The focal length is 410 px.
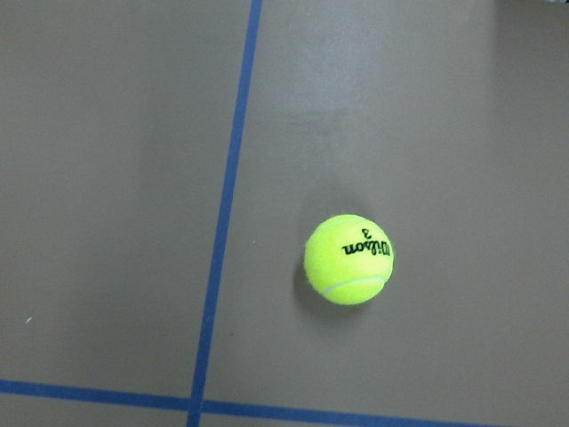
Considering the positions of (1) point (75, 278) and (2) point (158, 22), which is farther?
(2) point (158, 22)

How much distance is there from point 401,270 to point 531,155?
0.550ft

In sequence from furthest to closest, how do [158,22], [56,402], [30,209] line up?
[158,22] → [30,209] → [56,402]

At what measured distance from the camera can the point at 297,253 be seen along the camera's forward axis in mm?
359

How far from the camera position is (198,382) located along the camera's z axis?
338 mm

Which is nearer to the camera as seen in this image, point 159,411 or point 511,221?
point 159,411

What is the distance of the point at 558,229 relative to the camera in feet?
1.229

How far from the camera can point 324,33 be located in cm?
39.2

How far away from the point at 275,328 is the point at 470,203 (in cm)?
20.9

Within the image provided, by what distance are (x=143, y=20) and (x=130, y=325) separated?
27.6 centimetres

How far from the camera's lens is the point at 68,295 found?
34.3cm

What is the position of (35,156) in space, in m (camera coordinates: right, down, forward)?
(-0.219, -0.049, 0.359)

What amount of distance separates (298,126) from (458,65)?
168 mm

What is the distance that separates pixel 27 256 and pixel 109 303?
0.081 m

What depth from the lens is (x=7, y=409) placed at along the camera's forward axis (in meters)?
0.327

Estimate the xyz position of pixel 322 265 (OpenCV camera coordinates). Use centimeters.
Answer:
(2.8, 4.0, 30.5)

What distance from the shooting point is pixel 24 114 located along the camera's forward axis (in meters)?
0.363

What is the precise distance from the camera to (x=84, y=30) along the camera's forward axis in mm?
378

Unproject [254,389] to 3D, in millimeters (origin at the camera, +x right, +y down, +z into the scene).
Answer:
(-25, 147, 340)

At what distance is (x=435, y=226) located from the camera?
369 millimetres

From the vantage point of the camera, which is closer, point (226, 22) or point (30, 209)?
point (30, 209)

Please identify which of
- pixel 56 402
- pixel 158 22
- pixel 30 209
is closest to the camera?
pixel 56 402

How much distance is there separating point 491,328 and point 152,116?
0.354 metres
